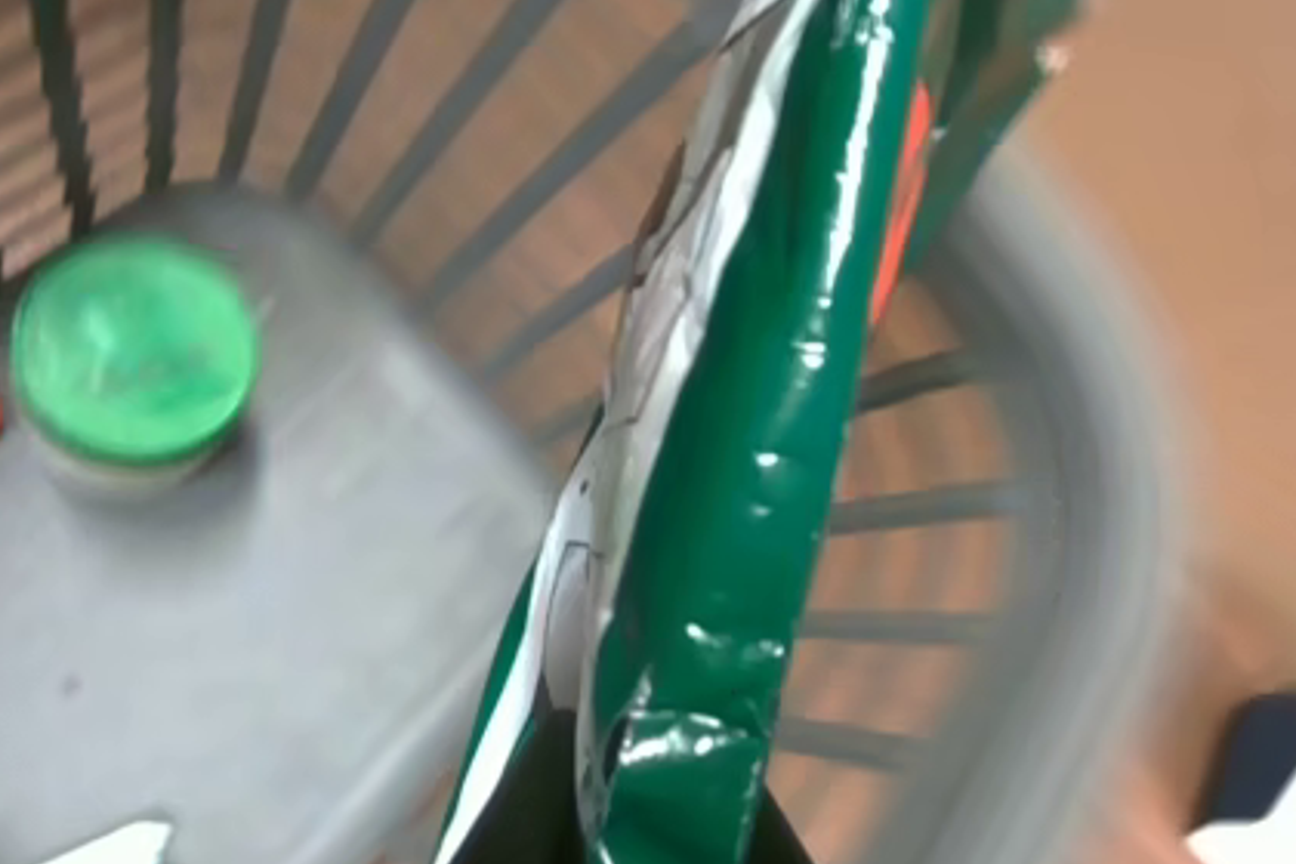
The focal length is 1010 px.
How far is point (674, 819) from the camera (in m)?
0.06
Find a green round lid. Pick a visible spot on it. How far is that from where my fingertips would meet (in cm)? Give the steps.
Where the fingertips would meet: pixel (625, 760), depth ≈ 9.5 cm
Green round lid: pixel (134, 322), depth ≈ 28.4 cm
Ahead = object depth − fingertip depth = 28.4 − 9.5 = 18.9 cm
Right of the fingertips ≈ -14.2 cm
Down from the fingertips ≈ -5.7 cm
Distance = √(ahead² + right² + down²) = √(18.9² + (-14.2)² + (-5.7)²) = 24.3 cm
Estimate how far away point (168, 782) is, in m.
0.34
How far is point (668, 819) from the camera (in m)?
0.06
